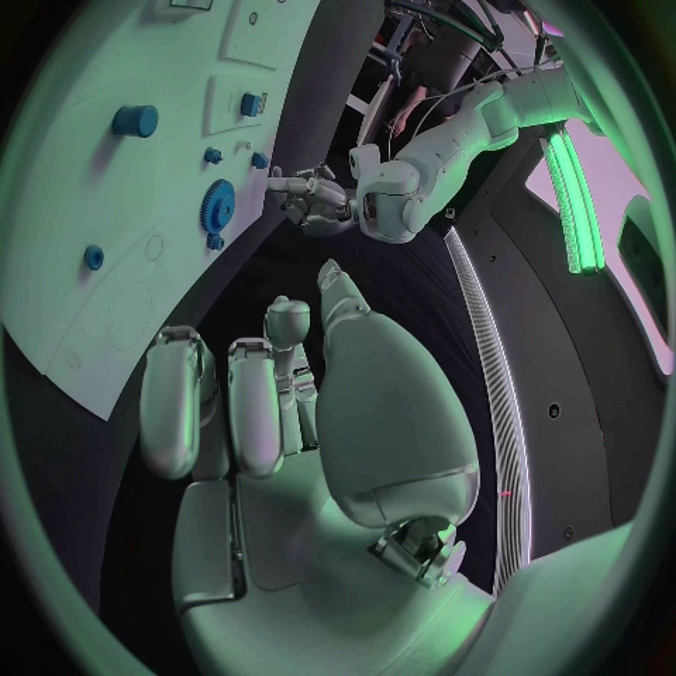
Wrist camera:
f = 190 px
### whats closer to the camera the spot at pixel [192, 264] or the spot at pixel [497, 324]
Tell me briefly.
The spot at pixel [192, 264] is nearer the lens.

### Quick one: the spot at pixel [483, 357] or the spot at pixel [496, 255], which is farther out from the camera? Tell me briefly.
The spot at pixel [496, 255] is further away.

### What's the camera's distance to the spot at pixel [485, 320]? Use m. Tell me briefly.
It's 1.39 metres away.

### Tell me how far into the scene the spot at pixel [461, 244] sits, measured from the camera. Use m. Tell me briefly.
The depth is 2.10 metres.

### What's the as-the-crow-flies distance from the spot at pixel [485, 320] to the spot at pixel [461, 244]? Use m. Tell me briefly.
About 1.18 metres.

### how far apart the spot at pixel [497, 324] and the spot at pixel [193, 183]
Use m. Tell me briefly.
Just about 1.91 metres.

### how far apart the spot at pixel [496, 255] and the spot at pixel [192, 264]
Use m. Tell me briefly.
My estimate is 2.38 metres.

